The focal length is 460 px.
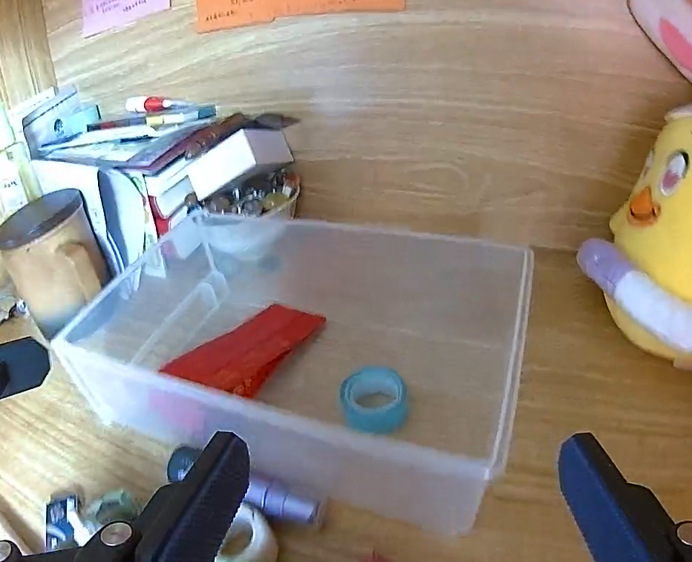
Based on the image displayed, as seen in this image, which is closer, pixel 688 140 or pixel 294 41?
pixel 688 140

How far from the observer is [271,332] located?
0.33m

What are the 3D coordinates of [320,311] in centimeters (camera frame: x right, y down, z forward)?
(-2.0, 2.3, 35.4)

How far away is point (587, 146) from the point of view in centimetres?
33.2

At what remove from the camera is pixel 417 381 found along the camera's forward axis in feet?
0.94

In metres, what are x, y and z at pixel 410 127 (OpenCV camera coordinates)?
(0.054, -0.136, 0.386)

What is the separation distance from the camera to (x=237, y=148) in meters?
0.38

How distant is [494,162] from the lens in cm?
37.5

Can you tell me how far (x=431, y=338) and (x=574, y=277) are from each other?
149mm

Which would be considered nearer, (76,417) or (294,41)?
(76,417)

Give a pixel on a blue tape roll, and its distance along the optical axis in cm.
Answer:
(373,397), 26.9 cm

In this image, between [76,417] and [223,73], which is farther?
[223,73]

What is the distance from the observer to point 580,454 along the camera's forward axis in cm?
8.6

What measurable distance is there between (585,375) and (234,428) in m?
0.22

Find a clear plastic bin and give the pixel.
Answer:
(507, 349)

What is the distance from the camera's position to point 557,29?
289 millimetres

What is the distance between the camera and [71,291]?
34.0cm

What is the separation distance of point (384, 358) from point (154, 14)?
1.385ft

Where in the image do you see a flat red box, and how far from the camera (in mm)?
(247, 353), 302 mm

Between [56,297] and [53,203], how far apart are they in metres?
0.08
